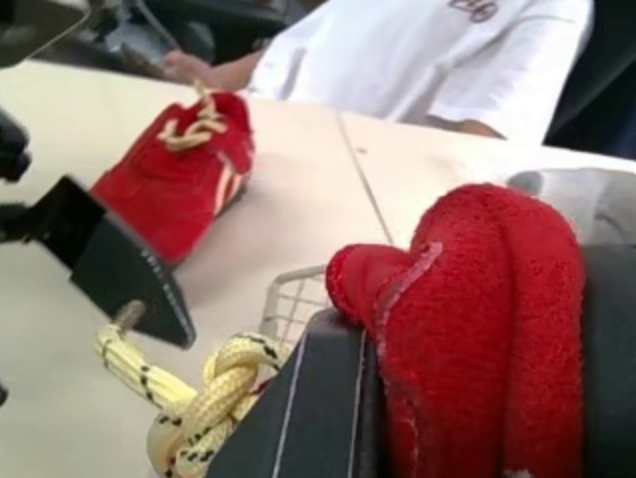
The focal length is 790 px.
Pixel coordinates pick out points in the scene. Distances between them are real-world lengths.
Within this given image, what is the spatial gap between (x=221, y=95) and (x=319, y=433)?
0.53m

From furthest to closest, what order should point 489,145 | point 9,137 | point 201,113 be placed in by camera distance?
point 489,145
point 201,113
point 9,137

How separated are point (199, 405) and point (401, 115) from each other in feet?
2.88

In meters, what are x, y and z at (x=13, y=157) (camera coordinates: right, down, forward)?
(-0.094, -0.025, 0.263)

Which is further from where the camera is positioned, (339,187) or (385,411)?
(339,187)

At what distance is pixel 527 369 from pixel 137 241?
8.59 inches

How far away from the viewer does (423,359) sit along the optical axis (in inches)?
2.74

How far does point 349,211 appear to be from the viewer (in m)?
0.58

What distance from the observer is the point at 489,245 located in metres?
0.07

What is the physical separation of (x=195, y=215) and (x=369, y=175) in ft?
0.59

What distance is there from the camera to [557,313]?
0.07 m

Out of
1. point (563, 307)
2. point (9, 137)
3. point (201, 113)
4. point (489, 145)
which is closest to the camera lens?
point (563, 307)

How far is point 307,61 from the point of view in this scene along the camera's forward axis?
3.487 ft

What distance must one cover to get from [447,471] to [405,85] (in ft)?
3.08

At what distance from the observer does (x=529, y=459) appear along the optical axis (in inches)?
2.68

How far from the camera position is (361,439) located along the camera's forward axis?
0.220ft

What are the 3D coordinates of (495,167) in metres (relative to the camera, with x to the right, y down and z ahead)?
(0.162, -0.066, 0.708)

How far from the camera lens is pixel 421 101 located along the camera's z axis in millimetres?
952

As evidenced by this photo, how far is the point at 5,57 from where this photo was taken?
247 mm

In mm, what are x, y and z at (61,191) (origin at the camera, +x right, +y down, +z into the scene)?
(-86, -16, 284)

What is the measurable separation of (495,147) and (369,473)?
2.332 ft

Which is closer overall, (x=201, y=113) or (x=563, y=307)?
(x=563, y=307)
